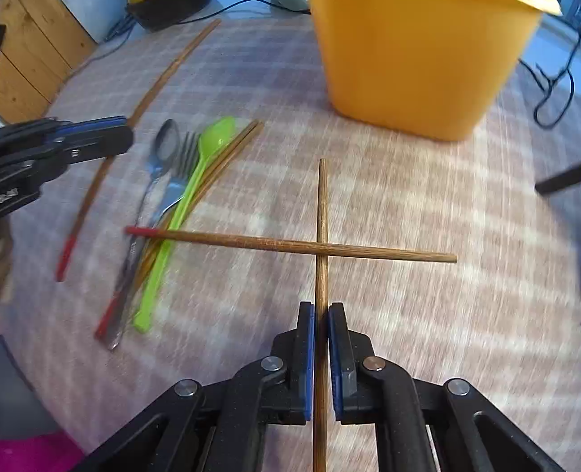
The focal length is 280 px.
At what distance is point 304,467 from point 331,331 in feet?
0.370

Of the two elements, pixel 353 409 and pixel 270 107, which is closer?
pixel 353 409

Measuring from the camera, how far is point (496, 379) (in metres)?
0.119

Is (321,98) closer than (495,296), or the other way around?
(495,296)

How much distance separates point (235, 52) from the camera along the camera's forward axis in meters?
0.252

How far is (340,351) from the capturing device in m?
0.084

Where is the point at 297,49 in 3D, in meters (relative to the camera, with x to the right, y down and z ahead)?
(0.002, -0.190, 0.235)

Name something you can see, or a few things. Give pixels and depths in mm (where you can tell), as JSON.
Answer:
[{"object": "tub", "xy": [422, 38], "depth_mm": 98}, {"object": "cable", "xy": [552, 83]}, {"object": "fork", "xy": [182, 159], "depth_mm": 213}, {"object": "green plastic spoon", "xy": [188, 195], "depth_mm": 192}]

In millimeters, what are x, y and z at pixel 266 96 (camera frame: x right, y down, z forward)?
(-23, -121, 218)

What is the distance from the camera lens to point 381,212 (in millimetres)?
168

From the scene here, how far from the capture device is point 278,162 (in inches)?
7.61

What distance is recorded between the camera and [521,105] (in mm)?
172

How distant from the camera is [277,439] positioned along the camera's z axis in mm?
136

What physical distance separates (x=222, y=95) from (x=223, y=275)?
0.167 m

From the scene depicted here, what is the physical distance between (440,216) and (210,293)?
0.518 ft

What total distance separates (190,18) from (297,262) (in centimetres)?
43.5

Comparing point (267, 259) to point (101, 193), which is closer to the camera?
point (267, 259)

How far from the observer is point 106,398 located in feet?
0.532
